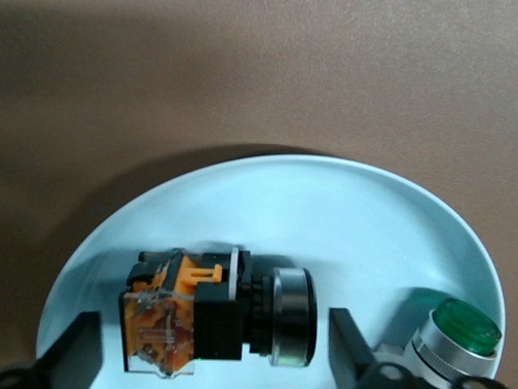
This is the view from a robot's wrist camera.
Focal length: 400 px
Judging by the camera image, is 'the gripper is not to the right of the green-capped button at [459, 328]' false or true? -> True
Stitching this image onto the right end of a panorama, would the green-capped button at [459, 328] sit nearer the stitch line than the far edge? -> No
